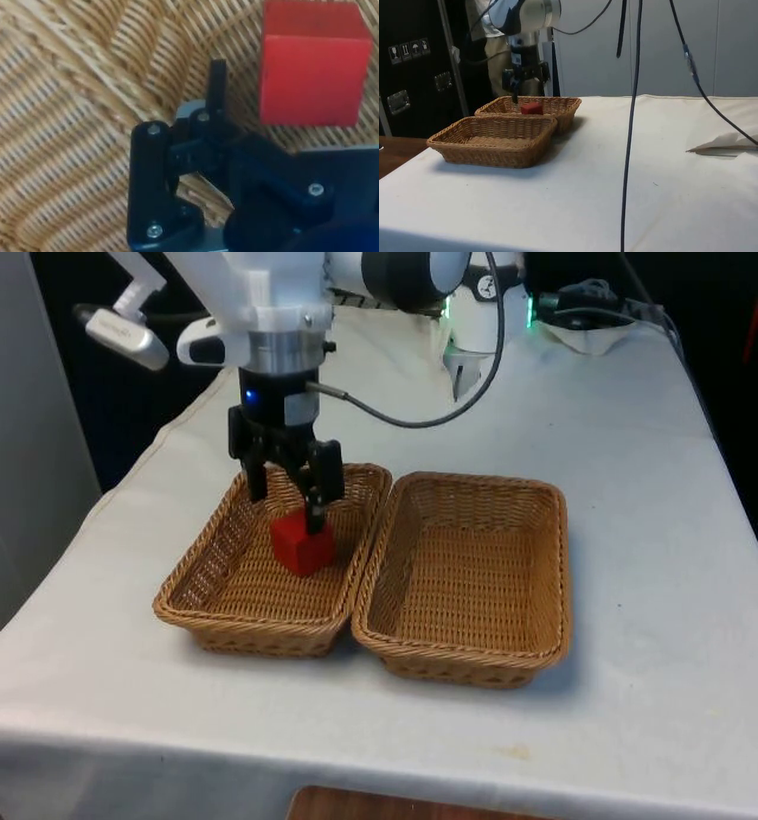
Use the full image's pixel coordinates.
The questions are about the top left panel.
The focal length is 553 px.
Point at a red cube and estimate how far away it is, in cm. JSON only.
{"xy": [315, 61], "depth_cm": 26.6}
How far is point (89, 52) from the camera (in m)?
0.266
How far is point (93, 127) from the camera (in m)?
0.355
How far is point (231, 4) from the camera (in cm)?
30.6
